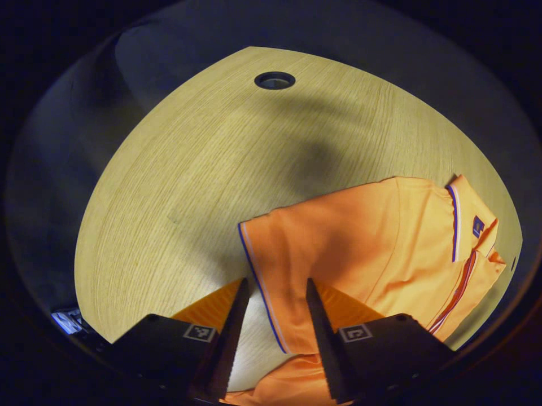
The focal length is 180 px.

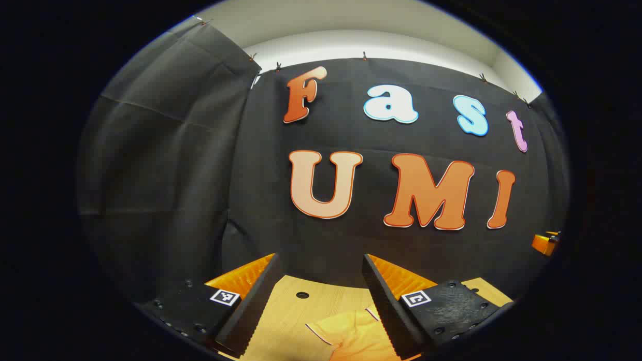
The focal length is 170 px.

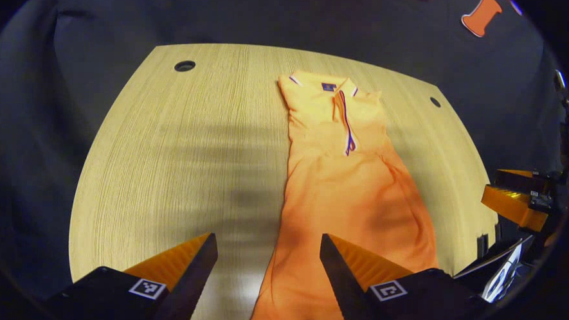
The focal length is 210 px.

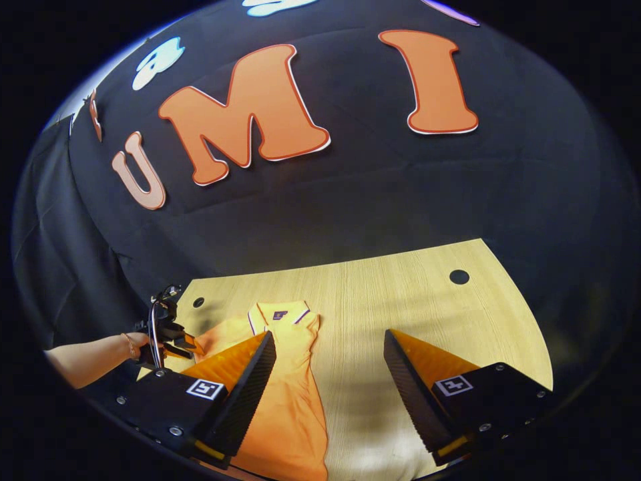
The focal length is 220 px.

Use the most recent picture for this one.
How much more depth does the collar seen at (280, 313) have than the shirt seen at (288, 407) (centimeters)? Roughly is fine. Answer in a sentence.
The front-to-back separation from the shirt seen at (288, 407) back to the collar seen at (280, 313) is 23 cm.

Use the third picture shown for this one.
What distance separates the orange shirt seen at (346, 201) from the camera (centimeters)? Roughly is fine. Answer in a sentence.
The estimated depth of the orange shirt seen at (346, 201) from the camera is 31 cm.

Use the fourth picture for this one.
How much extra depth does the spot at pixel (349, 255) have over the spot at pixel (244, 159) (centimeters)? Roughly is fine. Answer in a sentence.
The depth offset of the spot at pixel (349, 255) relative to the spot at pixel (244, 159) is 19 cm.

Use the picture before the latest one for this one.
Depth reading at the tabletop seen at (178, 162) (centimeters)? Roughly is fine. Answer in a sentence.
From the lens, the tabletop seen at (178, 162) is about 31 cm away.

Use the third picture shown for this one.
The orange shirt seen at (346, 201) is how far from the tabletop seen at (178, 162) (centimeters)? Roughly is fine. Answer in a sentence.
The distance separating the tabletop seen at (178, 162) and the orange shirt seen at (346, 201) is roughly 28 cm.

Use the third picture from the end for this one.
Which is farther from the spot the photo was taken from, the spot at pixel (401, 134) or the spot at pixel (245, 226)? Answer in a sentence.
Of the spot at pixel (401, 134) and the spot at pixel (245, 226), the one with the larger depth is the spot at pixel (245, 226).

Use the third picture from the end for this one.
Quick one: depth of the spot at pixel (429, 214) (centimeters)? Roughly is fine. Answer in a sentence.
The spot at pixel (429, 214) is at a depth of 52 cm.

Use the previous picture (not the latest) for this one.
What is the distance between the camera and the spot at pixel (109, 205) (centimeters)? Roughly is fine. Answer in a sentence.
Judging by eye, the spot at pixel (109, 205) is 24 cm from the camera.

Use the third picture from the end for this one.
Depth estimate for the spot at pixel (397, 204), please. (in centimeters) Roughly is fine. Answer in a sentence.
Judging by eye, the spot at pixel (397, 204) is 57 cm from the camera.

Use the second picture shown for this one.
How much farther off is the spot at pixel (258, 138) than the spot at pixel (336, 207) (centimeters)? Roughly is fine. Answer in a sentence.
The spot at pixel (258, 138) sits deeper in the scene than the spot at pixel (336, 207), by 11 cm.

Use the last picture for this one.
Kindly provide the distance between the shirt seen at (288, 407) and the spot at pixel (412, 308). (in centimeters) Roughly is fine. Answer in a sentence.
The distance separating the shirt seen at (288, 407) and the spot at pixel (412, 308) is roughly 35 cm.

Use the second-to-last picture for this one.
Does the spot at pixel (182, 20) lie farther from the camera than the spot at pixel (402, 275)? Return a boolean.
true

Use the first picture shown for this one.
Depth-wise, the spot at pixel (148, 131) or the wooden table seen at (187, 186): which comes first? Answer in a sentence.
Weighing the spot at pixel (148, 131) against the wooden table seen at (187, 186) for camera distance, the nearer is the wooden table seen at (187, 186).

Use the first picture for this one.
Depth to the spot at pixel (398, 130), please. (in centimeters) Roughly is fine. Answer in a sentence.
From the lens, the spot at pixel (398, 130) is about 17 cm away.

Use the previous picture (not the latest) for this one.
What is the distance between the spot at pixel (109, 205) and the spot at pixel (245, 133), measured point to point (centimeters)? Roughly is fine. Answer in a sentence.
Taking depth into account, the spot at pixel (109, 205) and the spot at pixel (245, 133) are 28 cm apart.

